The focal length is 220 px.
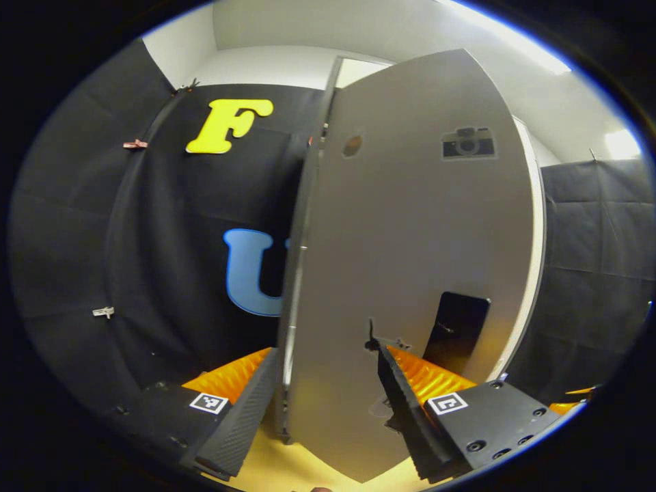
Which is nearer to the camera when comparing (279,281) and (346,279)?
(346,279)

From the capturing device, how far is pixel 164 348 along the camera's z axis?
1.867 ft

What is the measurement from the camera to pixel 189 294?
2.025ft

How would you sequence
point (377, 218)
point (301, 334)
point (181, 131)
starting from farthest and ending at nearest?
point (181, 131) > point (301, 334) > point (377, 218)

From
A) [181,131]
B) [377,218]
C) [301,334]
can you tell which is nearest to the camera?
[377,218]

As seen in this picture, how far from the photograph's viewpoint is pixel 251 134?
682mm

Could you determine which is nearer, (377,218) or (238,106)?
(377,218)

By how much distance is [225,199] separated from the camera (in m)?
0.660

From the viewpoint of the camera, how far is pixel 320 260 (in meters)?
0.273

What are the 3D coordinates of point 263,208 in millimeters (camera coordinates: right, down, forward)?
(-214, -140, 692)

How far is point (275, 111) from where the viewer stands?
0.702 meters

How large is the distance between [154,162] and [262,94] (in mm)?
546

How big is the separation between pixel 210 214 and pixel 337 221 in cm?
56.8

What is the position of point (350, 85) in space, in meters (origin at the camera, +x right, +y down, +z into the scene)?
(0.038, -0.306, 0.270)

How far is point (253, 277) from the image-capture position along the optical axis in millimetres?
675

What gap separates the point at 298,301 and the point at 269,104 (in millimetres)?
872

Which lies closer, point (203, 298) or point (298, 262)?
point (298, 262)

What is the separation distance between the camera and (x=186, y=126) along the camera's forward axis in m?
0.612

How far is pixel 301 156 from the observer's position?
72.8 cm

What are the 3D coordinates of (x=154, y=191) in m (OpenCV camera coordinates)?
(-0.634, -0.226, 0.583)

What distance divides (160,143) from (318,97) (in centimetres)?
70.5

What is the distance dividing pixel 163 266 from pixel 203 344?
34.6 cm

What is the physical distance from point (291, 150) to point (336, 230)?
0.612 m
